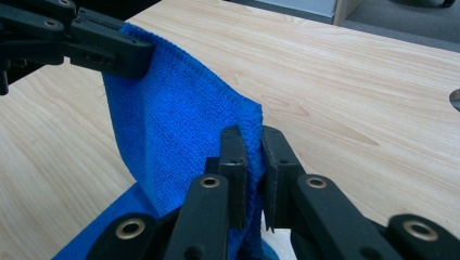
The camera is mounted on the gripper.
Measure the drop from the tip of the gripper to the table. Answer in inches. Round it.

4

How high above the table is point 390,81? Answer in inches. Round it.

0

